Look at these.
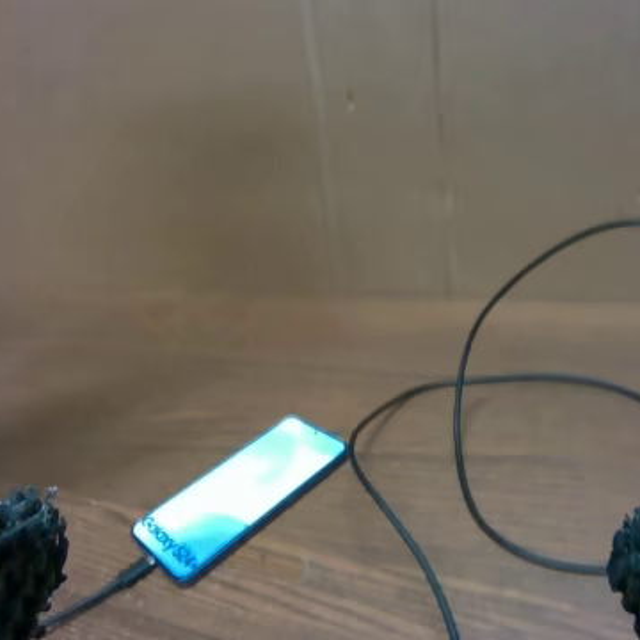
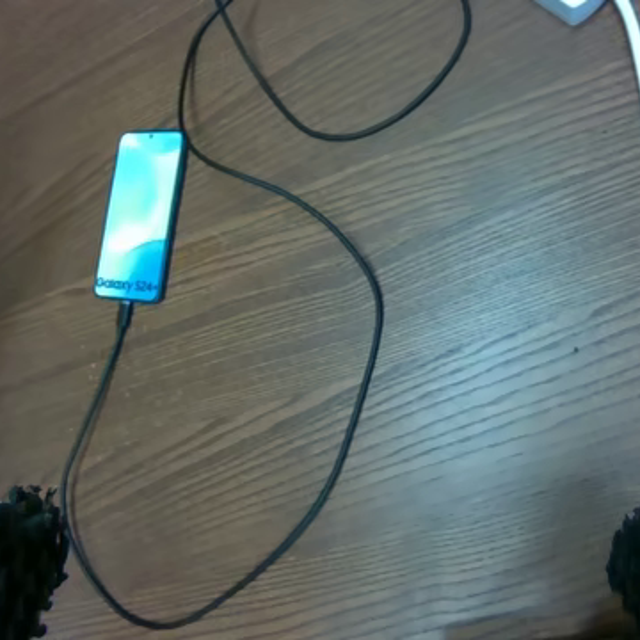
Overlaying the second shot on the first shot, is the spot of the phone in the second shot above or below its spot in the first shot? above
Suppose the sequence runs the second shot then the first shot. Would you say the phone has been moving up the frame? no
